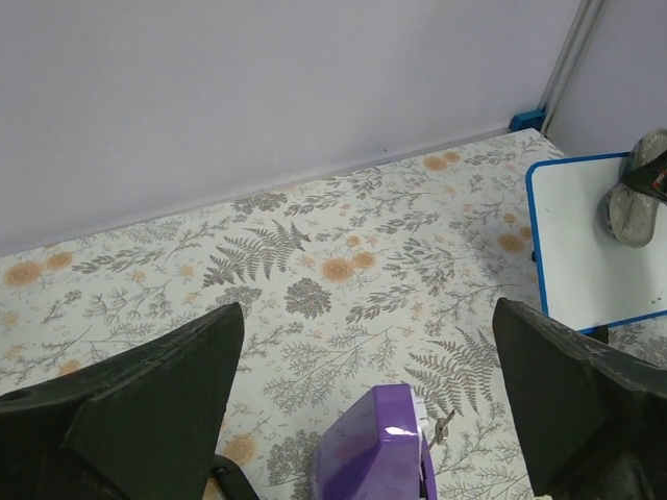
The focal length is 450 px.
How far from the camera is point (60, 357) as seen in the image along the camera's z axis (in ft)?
1.66

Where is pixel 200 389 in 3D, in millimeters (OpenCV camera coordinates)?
(-31, 33, 108)

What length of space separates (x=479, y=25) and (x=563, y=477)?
712 millimetres

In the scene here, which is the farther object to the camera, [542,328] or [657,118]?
[657,118]

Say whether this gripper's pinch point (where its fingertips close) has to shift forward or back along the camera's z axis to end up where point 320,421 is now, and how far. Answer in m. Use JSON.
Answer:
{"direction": "forward", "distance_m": 0.314}

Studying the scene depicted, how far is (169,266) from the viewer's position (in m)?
0.59

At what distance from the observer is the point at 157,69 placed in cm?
52.7

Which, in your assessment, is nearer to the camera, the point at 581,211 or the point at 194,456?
the point at 194,456

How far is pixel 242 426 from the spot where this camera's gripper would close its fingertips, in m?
0.36

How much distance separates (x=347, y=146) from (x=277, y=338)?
35.1 cm

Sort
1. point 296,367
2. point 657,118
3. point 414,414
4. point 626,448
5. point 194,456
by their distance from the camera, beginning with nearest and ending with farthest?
point 626,448
point 194,456
point 414,414
point 296,367
point 657,118

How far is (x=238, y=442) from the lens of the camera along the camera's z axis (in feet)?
1.47

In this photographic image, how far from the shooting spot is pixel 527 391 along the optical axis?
0.12 metres

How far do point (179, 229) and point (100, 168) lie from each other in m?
0.12

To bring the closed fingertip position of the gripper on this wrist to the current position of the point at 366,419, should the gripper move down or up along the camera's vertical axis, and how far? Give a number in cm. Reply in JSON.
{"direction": "down", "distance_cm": 9.0}

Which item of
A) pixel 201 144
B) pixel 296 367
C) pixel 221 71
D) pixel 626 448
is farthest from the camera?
pixel 201 144

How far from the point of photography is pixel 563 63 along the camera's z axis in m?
0.79

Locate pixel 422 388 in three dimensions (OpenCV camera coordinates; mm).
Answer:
(99, 153, 488)

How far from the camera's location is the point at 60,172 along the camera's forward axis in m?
0.57

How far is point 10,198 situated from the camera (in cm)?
56.7

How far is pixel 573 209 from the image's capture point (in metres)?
0.50

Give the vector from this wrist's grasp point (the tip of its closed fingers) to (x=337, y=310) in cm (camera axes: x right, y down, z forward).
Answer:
(-0.6, 5.5, 40.6)

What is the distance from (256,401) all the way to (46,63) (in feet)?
1.34

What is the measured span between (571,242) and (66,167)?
2.006 ft

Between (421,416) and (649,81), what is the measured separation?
71.1 centimetres

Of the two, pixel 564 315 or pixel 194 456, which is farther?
pixel 564 315

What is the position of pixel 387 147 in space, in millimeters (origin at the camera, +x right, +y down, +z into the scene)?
(94, -177, 768)
